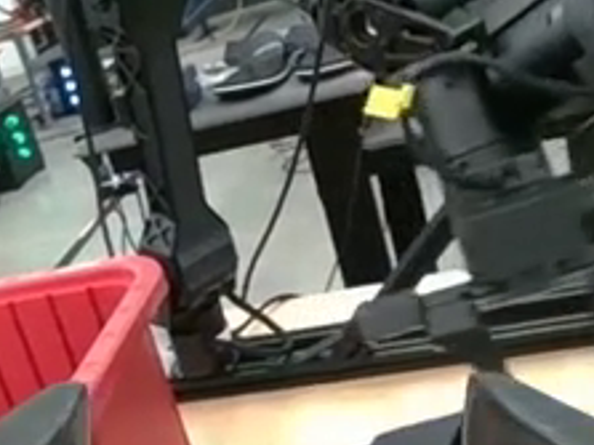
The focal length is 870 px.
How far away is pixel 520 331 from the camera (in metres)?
0.746

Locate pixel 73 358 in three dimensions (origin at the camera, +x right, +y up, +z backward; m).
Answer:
(-0.165, -0.100, -0.615)

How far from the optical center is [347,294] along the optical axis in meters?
0.889

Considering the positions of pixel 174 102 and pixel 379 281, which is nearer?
pixel 174 102

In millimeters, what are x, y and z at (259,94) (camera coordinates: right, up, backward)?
(-58, 184, -1258)

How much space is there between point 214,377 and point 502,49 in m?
0.458

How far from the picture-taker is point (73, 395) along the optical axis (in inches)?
3.79

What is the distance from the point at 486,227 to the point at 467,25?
0.103 meters

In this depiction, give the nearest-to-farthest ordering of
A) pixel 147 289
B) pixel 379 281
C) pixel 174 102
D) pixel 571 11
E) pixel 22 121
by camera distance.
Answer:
pixel 571 11
pixel 147 289
pixel 174 102
pixel 379 281
pixel 22 121

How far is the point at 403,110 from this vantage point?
0.490 m

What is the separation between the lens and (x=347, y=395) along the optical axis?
29.22 inches

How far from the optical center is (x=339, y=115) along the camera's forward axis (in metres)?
1.212

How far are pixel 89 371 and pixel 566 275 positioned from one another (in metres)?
0.251

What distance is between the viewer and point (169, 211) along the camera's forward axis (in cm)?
72.6

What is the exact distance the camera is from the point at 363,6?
1.555 feet

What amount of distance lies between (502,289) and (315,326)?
37.4cm

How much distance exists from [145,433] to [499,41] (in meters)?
0.291

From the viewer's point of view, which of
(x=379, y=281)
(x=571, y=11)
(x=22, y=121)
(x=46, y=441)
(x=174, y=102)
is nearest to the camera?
(x=46, y=441)

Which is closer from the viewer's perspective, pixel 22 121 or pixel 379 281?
pixel 379 281

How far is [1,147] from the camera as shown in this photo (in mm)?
5197

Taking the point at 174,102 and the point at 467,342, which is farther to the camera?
the point at 174,102

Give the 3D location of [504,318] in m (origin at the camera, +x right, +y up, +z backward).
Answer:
(0.178, -0.084, -0.778)

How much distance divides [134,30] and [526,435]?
0.596 m
